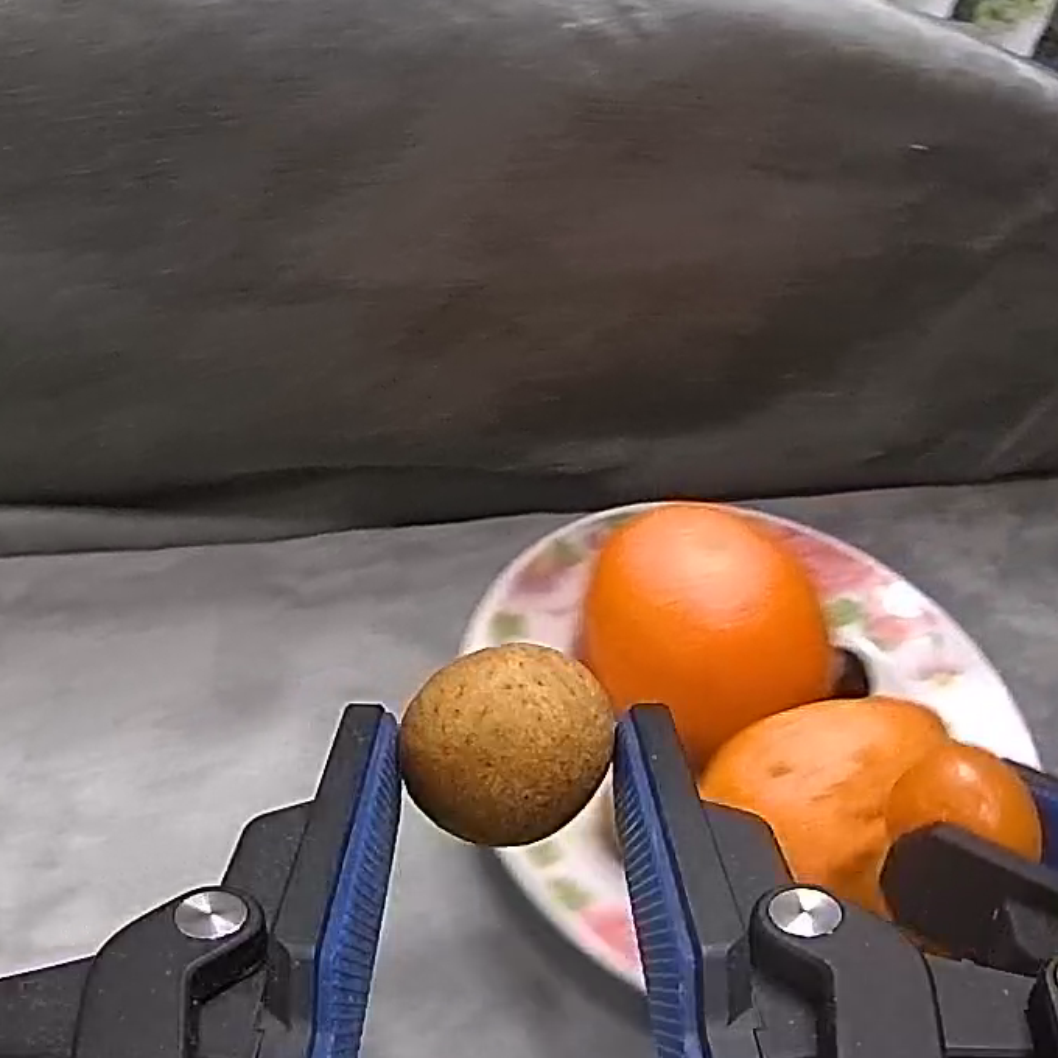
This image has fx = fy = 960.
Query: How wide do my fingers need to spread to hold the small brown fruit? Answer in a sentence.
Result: The estimated width of the small brown fruit is 2.6 cm.
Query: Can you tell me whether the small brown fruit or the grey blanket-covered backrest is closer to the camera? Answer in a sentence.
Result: Depth-wise, of the small brown fruit and the grey blanket-covered backrest, the nearer is the small brown fruit.
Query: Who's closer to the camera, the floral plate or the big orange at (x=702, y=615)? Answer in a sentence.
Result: In the comparison between the floral plate and the big orange at (x=702, y=615), the closer to the camera is the big orange.
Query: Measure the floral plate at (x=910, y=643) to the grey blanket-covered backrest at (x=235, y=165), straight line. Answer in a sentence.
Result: As the crow flies, the floral plate at (x=910, y=643) to the grey blanket-covered backrest at (x=235, y=165) is 25.3 cm.
